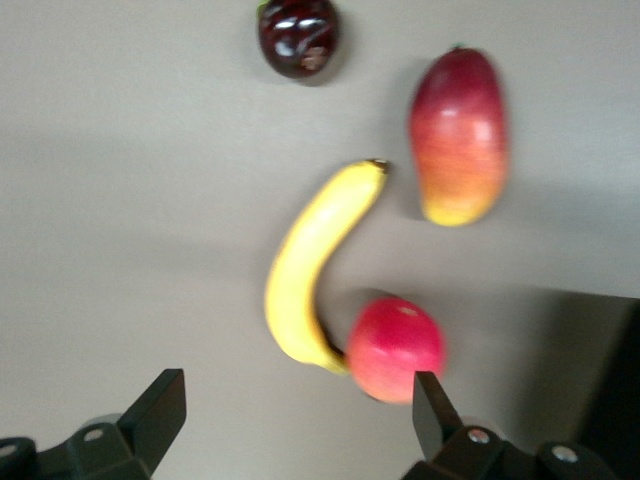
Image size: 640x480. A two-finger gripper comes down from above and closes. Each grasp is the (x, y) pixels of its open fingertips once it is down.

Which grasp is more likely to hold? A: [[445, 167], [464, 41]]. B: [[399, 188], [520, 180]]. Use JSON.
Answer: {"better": "B", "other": "finger_hits_object"}

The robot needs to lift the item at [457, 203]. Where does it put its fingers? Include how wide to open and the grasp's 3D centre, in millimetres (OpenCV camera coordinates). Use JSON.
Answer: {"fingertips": [[395, 151], [516, 130]], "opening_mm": 85, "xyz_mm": [95, -75, 280]}

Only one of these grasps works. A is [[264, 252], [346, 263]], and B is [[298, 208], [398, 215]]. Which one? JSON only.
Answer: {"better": "A", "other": "off_balance"}

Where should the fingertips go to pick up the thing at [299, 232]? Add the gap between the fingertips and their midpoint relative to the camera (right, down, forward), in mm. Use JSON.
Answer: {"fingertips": [[267, 259], [334, 271]], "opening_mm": 60, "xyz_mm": [-20, 18, 339]}

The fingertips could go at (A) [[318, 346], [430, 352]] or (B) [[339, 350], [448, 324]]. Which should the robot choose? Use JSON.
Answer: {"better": "B", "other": "finger_hits_object"}

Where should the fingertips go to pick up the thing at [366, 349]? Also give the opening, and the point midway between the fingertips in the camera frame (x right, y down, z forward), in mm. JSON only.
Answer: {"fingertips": [[339, 341], [453, 343]], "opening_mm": 90, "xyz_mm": [57, 78, 309]}

